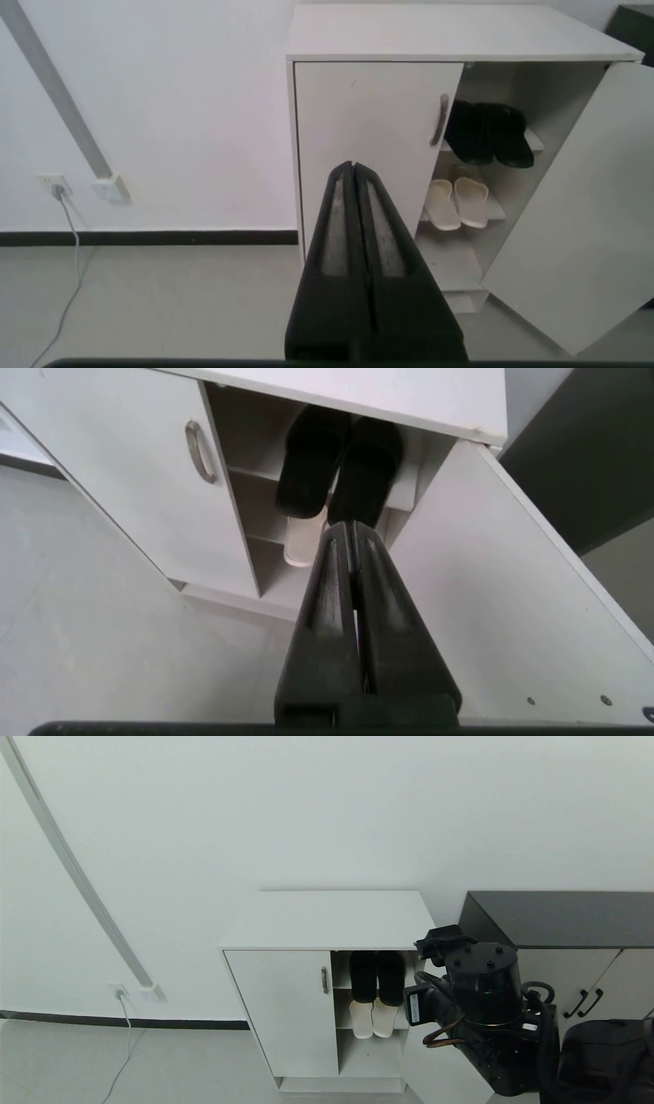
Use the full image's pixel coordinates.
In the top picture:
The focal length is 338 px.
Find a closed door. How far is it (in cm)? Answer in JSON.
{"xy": [368, 143], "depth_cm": 52.5}
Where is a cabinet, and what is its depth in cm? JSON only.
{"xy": [459, 31], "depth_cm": 50.2}
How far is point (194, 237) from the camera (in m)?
1.065
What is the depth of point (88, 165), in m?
0.880
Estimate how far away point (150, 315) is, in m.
0.936
